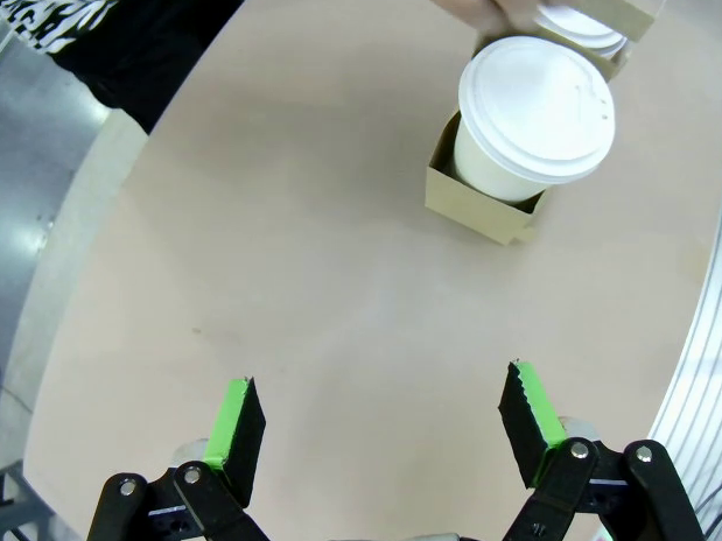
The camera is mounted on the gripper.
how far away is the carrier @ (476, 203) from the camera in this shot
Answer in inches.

12.4

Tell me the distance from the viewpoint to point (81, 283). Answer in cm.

41.3

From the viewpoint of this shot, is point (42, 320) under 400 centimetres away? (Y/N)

Y

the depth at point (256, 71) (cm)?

42.6

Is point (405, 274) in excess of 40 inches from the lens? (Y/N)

N

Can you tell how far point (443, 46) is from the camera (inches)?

15.9

